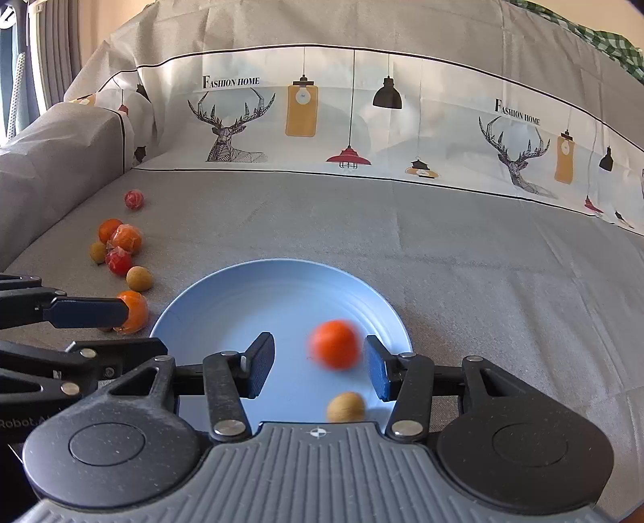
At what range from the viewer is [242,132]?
55.5 centimetres

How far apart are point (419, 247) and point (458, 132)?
1.131ft

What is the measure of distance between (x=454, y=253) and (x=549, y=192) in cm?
39.2

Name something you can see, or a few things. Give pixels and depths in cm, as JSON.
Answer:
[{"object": "small tan fruit", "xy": [346, 407], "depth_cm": 17.8}]

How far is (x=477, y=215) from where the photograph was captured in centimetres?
40.9

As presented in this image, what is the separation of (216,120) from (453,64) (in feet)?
1.655

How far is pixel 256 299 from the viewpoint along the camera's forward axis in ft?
0.878

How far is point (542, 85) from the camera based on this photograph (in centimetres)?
42.8

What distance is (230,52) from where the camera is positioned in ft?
1.580

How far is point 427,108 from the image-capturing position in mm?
505

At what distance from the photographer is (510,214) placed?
1.381 feet

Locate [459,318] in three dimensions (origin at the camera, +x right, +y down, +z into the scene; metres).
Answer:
(0.134, 0.046, 0.264)

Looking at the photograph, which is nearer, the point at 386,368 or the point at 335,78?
the point at 386,368

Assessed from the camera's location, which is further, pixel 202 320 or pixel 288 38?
pixel 288 38

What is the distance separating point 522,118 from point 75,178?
85.6 centimetres

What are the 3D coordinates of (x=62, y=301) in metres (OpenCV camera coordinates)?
(-0.140, 0.017, 0.119)

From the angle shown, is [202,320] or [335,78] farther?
[335,78]

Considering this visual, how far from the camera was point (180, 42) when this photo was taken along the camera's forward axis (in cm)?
46.1
